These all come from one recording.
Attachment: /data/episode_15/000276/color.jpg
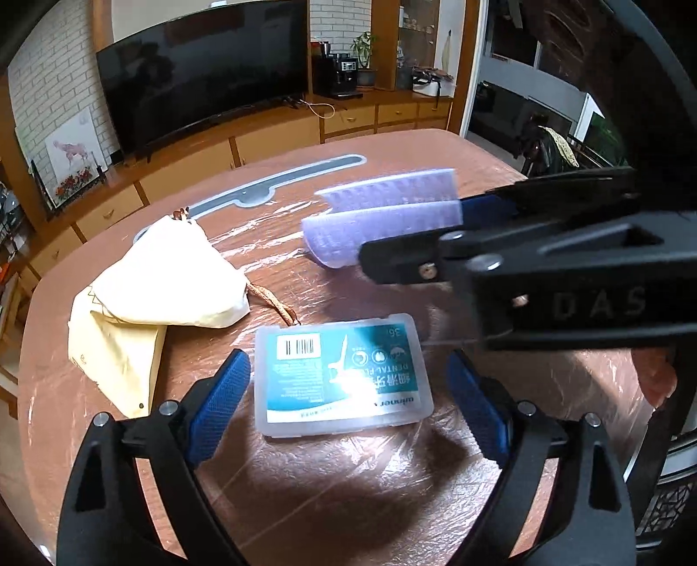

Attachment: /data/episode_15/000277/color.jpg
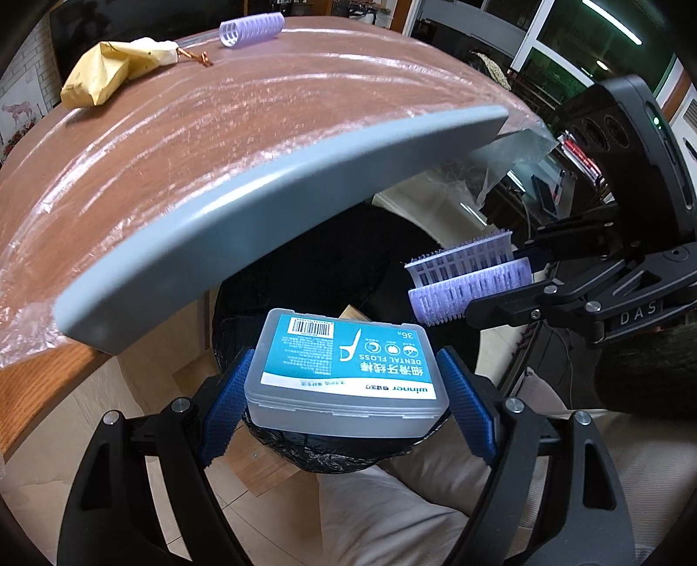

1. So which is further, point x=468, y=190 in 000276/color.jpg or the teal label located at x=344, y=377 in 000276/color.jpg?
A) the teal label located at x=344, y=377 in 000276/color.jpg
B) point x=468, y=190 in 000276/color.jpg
B
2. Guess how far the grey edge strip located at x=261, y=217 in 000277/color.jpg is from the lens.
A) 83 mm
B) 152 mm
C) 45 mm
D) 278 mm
A
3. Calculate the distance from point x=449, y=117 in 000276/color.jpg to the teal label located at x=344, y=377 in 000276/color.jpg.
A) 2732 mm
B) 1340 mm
A
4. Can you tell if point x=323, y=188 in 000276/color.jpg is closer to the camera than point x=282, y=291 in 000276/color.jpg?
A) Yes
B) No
B
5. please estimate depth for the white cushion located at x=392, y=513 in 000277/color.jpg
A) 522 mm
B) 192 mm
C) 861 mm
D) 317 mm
B
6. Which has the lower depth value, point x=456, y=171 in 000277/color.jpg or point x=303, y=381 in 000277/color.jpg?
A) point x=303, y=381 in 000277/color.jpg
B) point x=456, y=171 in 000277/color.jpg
A
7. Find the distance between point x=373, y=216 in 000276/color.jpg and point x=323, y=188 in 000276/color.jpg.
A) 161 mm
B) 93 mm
A
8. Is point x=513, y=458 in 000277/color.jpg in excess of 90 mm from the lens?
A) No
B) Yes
A
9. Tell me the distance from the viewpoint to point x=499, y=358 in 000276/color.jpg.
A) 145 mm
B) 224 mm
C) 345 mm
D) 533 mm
A
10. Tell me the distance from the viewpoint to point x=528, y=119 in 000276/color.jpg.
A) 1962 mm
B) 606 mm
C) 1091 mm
A
